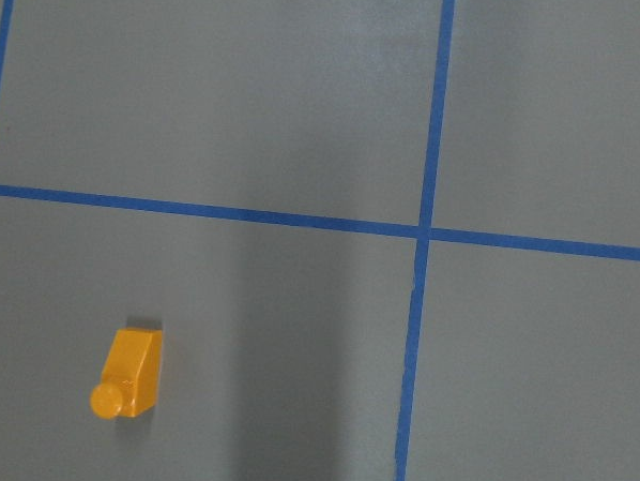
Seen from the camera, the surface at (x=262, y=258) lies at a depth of 412mm.
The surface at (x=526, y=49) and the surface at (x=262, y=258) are 271mm apart.
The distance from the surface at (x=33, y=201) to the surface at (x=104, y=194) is 68mm.
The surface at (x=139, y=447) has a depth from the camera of 419mm.
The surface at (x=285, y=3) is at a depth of 419mm.
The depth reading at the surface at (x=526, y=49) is 393mm.
